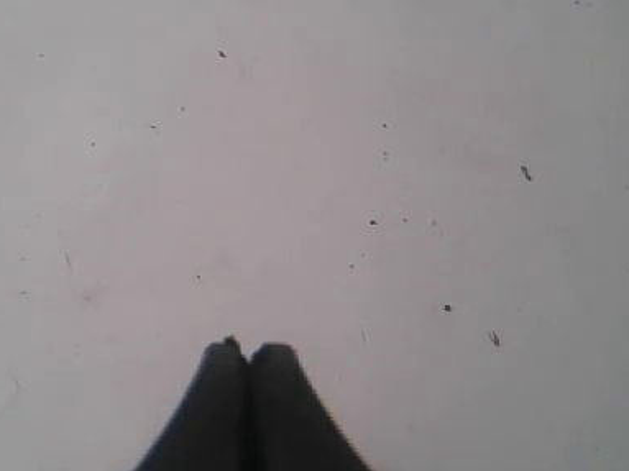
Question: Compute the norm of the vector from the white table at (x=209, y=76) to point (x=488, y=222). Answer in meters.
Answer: about 0.131 meters

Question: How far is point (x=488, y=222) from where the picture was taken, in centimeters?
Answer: about 30.3 centimeters

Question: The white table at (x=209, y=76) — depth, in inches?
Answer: about 13.5 inches

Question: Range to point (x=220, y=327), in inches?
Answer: about 10.4 inches

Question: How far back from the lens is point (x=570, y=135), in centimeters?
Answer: about 33.8 centimeters

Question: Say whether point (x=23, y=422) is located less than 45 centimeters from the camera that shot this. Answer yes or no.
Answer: yes

